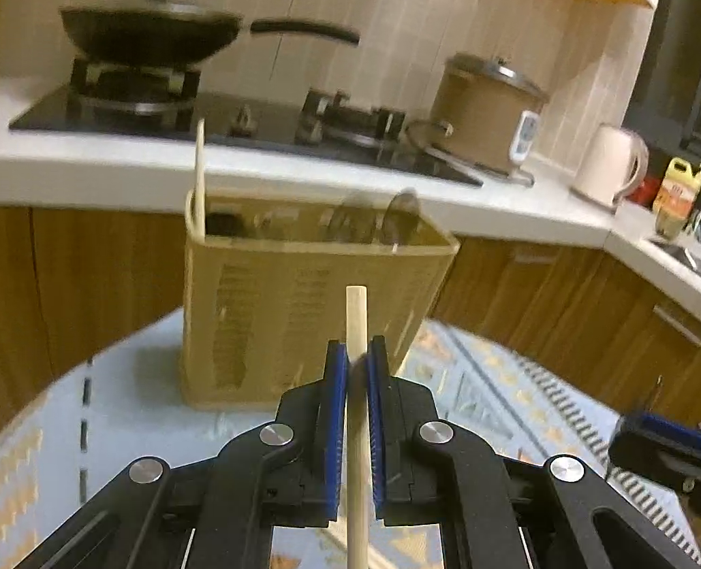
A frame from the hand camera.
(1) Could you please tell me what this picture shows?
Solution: A black gripper with blue pads is holding a thin wooden stick in front of a tan container in a kitchen.
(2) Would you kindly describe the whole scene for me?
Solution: In a kitchen, a black gripper holds a pale wooden stick upright above a surface covered with a light blue patterned cloth. A tan container with utensils in it stands on the cloth. Behind it, a white counter with wooden cabinets below holds a black cooktop with a pan, a brown lidded pot and a pale kettle.
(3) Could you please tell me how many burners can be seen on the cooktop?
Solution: Two burners.
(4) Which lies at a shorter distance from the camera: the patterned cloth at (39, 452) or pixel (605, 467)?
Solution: patterned cloth at (39, 452)
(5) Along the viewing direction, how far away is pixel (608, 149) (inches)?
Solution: 37.7
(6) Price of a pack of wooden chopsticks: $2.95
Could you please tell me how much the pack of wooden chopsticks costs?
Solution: The pack of wooden chopsticks costs $2.95.
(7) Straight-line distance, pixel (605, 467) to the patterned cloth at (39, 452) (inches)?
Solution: 18.5
